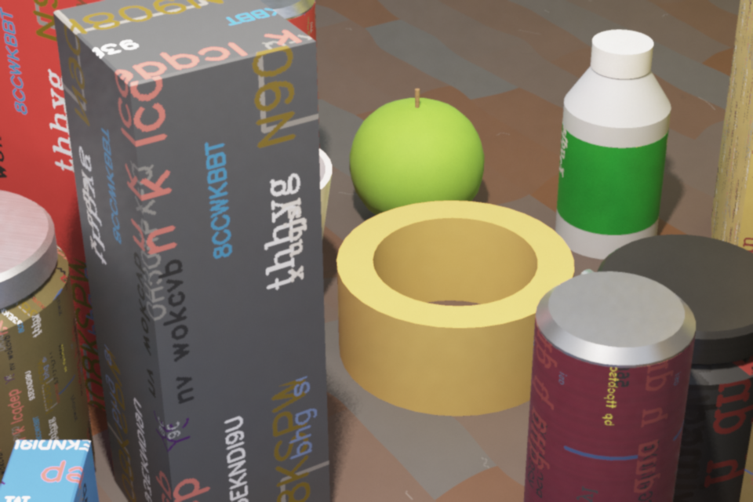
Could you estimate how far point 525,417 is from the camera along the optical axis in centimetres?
64.9

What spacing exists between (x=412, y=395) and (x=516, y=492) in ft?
0.229

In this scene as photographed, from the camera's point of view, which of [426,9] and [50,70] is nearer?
[50,70]

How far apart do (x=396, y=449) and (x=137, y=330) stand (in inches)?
6.16

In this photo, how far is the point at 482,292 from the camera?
722mm

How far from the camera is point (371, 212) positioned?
80.3 centimetres

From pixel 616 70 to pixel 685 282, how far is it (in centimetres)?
20.0

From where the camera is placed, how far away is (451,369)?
63.7 centimetres

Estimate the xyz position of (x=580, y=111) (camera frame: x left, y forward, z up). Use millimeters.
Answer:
(-102, 728, 70)

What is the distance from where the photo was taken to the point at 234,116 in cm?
47.7

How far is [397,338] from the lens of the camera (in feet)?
2.090

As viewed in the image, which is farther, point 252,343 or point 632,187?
point 632,187

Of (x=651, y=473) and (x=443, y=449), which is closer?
(x=651, y=473)

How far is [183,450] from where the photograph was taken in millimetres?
533

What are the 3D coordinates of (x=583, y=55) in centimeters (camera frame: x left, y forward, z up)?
(-13.9, 97.7, 13.1)

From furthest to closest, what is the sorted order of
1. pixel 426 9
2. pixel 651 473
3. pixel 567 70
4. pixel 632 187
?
1. pixel 426 9
2. pixel 567 70
3. pixel 632 187
4. pixel 651 473

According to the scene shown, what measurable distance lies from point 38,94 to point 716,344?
0.279m

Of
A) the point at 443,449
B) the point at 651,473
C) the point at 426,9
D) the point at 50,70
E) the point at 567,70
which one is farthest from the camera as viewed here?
the point at 426,9

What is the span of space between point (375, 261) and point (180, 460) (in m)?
0.179

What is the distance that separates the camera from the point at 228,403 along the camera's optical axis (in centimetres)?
53.4

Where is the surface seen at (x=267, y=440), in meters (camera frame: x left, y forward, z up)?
(0.041, 0.552, -0.072)

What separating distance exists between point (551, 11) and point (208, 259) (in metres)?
0.598

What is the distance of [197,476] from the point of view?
542 millimetres
